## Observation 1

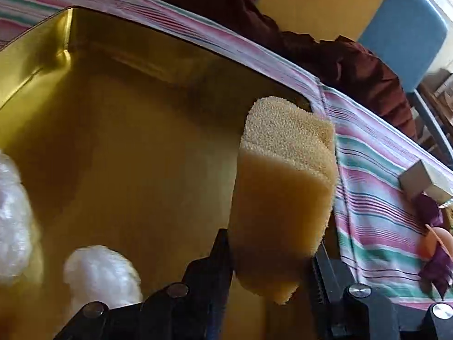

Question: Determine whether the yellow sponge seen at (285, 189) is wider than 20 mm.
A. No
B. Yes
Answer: B

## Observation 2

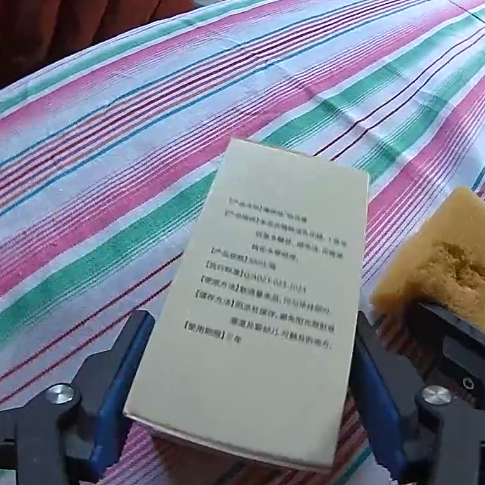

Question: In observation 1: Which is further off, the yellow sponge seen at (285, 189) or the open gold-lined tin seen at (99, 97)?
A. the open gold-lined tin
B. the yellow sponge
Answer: A

